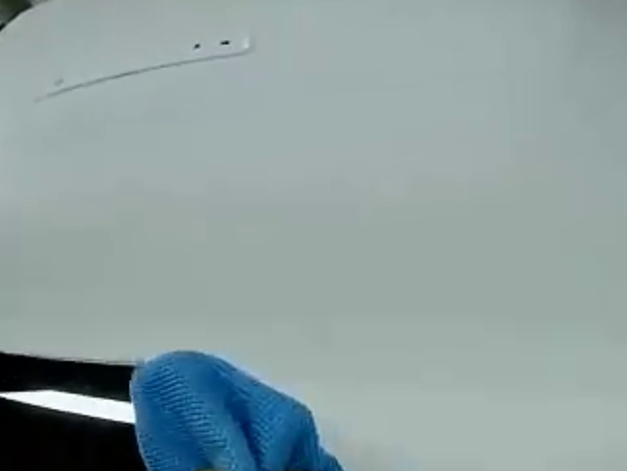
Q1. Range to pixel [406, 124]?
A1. 31.1 centimetres

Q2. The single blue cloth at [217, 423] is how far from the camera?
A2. 9.4 centimetres

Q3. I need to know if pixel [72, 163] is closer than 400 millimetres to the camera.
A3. yes

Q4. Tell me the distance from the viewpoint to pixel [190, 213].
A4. 26.5 centimetres

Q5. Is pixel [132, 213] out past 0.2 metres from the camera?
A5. yes

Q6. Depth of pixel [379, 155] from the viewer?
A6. 29.0 centimetres

